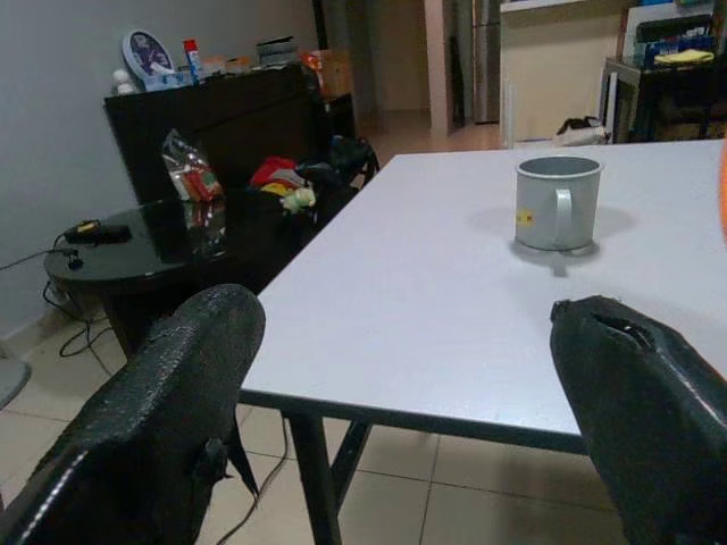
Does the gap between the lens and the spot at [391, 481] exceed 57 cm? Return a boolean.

true

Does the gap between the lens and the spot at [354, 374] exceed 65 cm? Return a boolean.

false

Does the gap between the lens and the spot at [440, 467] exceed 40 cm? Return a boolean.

true

